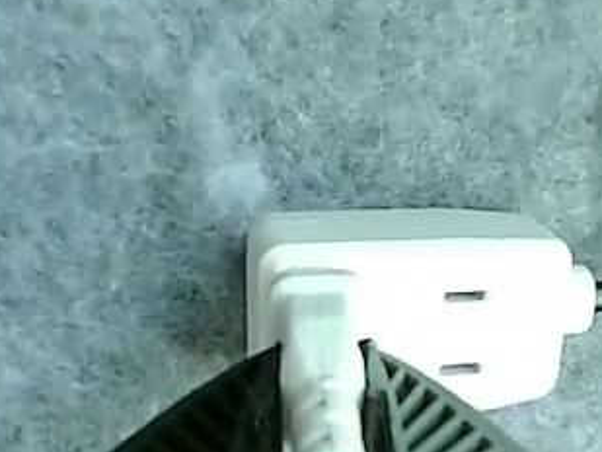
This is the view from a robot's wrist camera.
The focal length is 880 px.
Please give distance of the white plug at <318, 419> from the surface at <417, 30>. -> I get 7.8 centimeters.
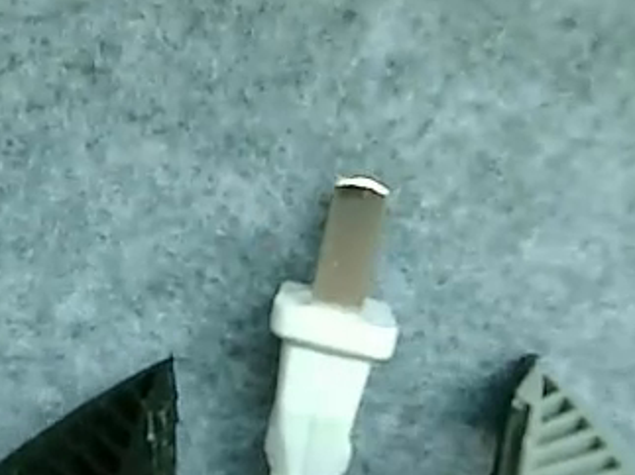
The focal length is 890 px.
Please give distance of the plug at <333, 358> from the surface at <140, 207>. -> I get 3.5 centimeters.
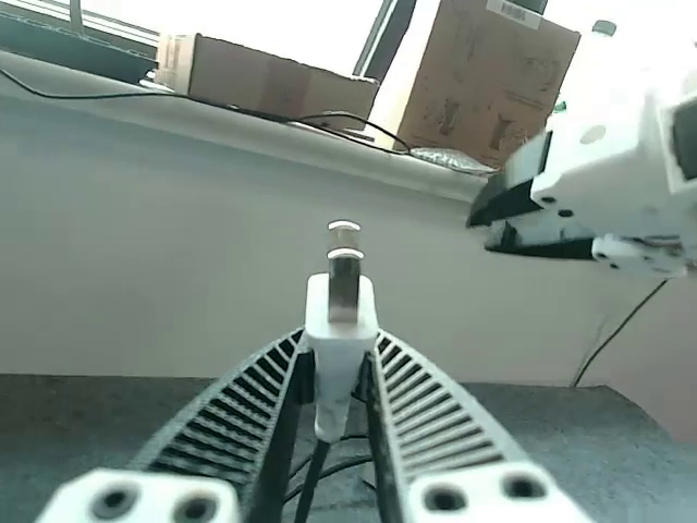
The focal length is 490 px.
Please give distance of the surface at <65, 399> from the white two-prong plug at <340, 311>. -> I get 39.7 centimeters.
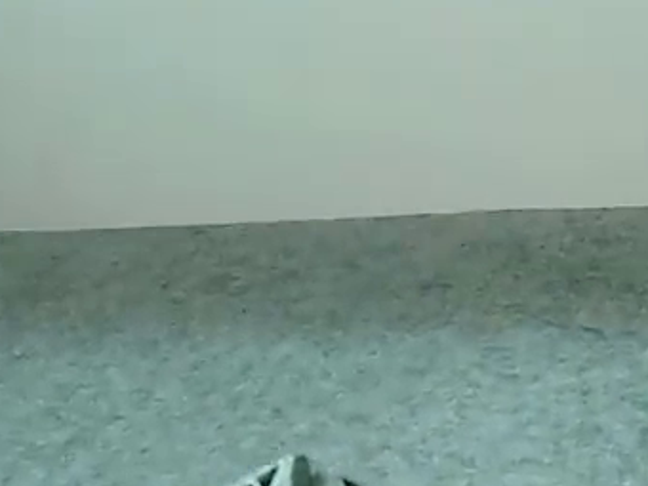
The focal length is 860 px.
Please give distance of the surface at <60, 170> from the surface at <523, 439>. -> I get 37.8 centimeters.
